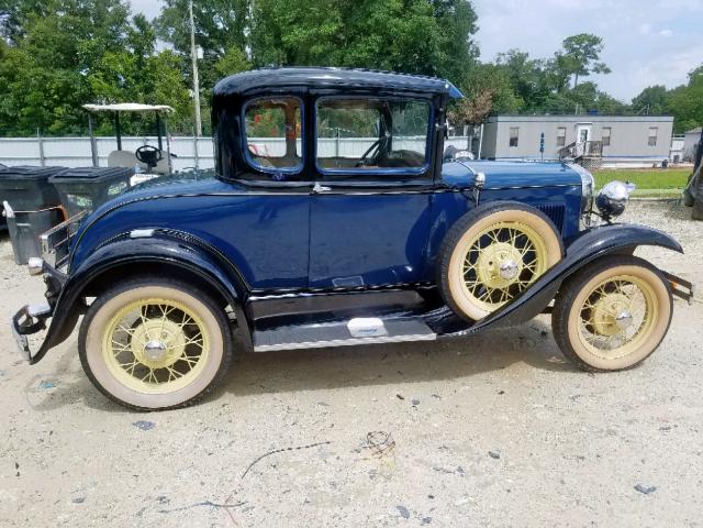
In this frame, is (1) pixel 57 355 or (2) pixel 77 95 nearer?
(1) pixel 57 355

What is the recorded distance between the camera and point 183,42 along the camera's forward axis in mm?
38219

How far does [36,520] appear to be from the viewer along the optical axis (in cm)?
241

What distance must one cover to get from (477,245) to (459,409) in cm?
111

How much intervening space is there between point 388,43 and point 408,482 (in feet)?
81.1

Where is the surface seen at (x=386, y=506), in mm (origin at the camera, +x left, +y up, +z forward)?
(-165, -1154, 2504)

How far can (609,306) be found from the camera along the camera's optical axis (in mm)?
3740

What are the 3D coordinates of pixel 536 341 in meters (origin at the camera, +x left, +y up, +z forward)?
(-1.57, -0.66, 4.45)

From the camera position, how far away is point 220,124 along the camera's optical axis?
134 inches

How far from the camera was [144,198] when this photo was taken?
3322mm

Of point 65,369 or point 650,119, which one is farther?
point 650,119

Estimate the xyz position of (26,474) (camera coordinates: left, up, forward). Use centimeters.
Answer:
(169, -110, 274)

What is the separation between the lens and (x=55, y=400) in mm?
3475

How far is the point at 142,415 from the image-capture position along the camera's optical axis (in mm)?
3324

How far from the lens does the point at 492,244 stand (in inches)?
142

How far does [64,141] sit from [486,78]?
3007cm

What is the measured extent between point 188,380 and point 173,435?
363 millimetres

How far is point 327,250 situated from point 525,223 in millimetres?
1346

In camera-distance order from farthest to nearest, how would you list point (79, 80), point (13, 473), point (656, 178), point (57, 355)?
point (79, 80)
point (656, 178)
point (57, 355)
point (13, 473)

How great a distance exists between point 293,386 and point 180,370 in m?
0.79

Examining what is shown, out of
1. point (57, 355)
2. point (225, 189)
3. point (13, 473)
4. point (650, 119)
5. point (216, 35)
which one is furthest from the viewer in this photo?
point (216, 35)

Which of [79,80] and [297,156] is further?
[79,80]

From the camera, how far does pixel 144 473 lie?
109 inches
